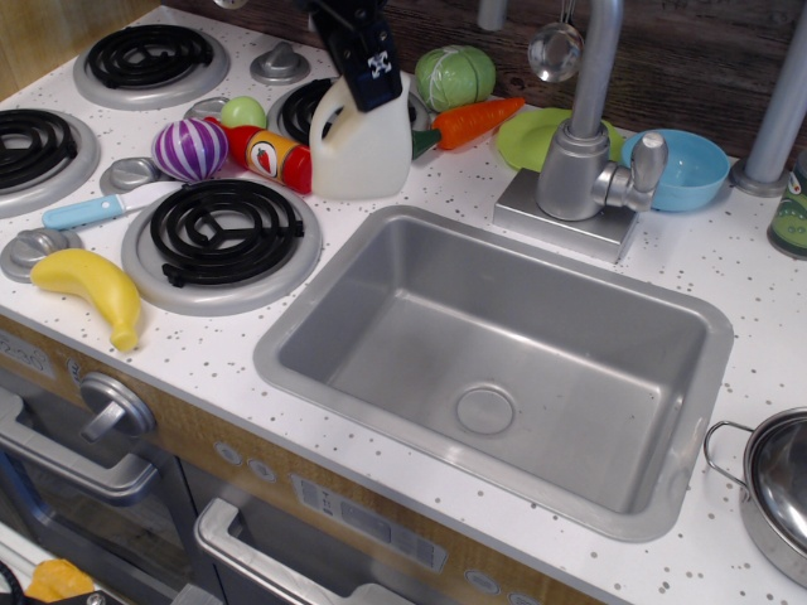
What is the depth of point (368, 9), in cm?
36.0
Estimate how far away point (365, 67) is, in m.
0.381
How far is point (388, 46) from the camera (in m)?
0.380
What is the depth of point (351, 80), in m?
0.387
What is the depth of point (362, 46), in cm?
37.5
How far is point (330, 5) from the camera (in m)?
0.373
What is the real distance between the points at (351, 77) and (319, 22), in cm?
5.0
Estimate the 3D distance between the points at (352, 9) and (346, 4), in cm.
0.7
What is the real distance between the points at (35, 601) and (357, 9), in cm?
28.2
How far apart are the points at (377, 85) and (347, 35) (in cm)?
3.3
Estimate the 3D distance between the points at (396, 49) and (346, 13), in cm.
3.3
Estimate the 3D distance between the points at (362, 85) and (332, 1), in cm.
4.5
